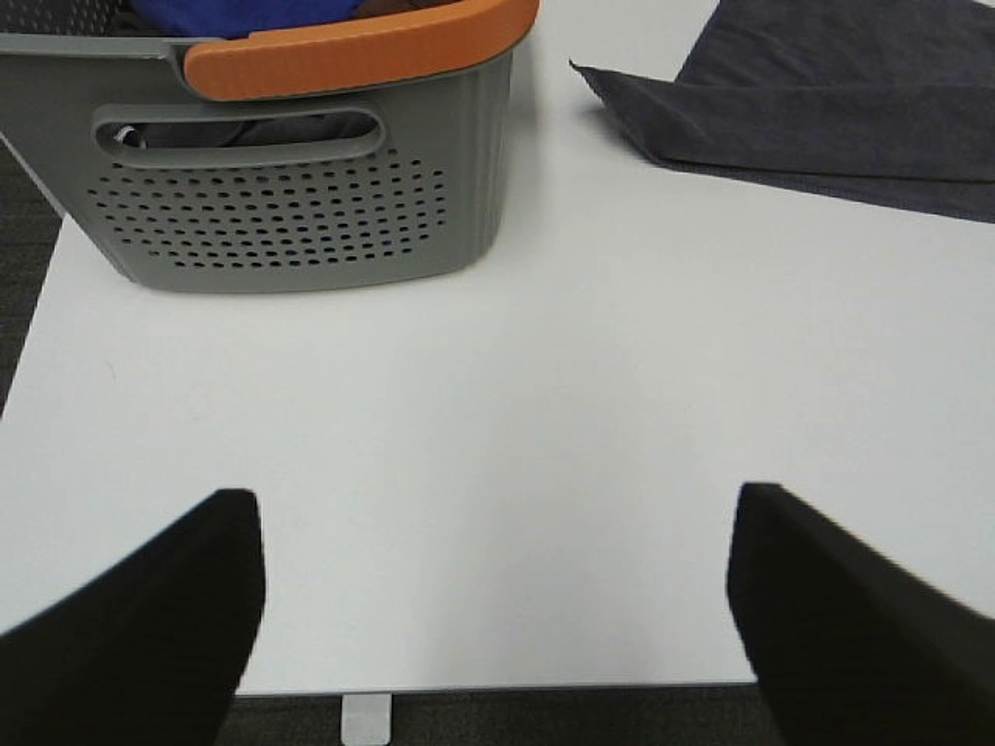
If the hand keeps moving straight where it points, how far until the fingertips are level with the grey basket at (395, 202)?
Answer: approx. 28.6cm
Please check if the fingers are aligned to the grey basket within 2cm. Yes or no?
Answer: no
